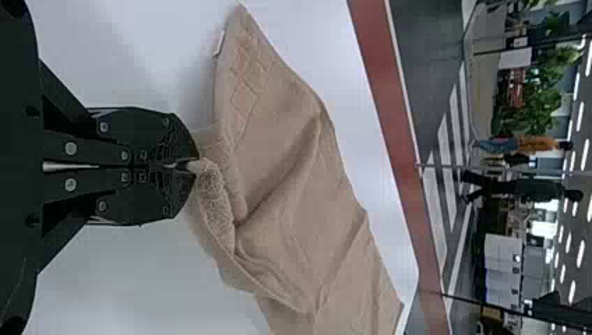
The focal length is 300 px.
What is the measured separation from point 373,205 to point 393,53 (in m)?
2.668

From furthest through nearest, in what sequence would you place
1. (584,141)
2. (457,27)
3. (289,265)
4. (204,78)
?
(584,141) → (457,27) → (289,265) → (204,78)

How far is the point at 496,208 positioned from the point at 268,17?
366.83 inches

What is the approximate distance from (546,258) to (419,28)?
6936 mm

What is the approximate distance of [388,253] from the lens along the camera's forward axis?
2.282ft

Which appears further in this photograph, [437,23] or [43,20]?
[437,23]

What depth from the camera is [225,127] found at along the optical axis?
0.287 m

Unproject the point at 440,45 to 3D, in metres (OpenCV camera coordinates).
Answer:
(2.085, -1.748, 4.336)

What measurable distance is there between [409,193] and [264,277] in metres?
3.413

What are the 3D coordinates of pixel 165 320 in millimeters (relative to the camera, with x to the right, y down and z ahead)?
(-115, 136, 264)

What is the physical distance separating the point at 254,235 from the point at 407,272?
631 mm

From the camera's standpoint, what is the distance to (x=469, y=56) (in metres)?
6.112

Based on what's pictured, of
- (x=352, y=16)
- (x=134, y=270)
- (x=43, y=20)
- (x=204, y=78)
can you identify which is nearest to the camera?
(x=43, y=20)

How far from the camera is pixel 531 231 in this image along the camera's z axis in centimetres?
740.5

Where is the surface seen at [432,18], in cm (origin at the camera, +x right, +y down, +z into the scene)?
(178.2, -193.3, 393.0)

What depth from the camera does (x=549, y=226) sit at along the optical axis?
7242 mm

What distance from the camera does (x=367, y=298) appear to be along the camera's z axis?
0.591m

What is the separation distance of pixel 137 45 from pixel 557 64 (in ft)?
41.320

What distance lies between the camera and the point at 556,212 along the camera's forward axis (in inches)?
284.95

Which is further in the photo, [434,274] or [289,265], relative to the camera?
[434,274]

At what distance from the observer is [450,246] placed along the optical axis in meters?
5.358

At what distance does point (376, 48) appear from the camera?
256.5 centimetres

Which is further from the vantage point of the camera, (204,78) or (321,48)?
(321,48)
